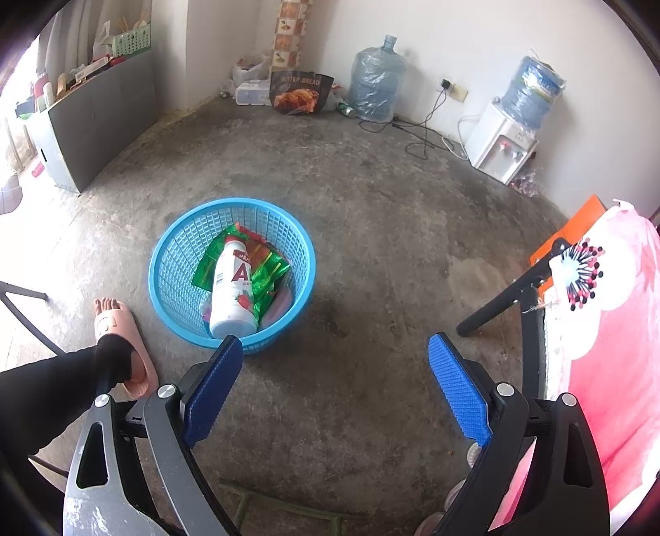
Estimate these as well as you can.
<question>Work out whether the surface at 325,237 or the surface at 305,361 is the more distant one.</question>
<answer>surface at 325,237</answer>
<question>how far behind the surface at 251,395, depth-wise, is the surface at 507,280? Measure in mm. Roughly is fine.</question>
<answer>290</answer>
<question>Quick one: the surface at 531,289 or the surface at 340,280, which is farther out from the camera?</question>
<answer>surface at 340,280</answer>
